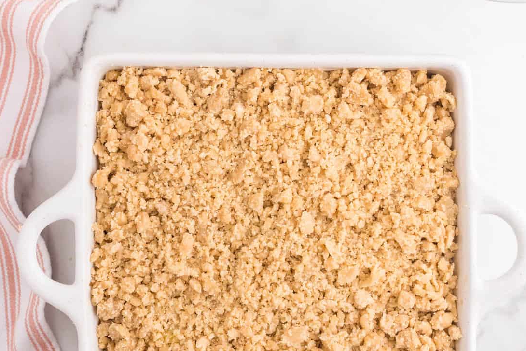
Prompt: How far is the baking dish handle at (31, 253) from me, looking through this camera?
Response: 0.779 m

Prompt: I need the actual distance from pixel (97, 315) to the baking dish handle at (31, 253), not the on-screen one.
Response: 0.058 m

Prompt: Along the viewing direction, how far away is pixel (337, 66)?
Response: 0.814 m

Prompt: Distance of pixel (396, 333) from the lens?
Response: 0.805 m

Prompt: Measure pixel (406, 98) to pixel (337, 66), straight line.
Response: 0.045 m

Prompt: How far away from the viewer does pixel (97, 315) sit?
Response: 0.806 m

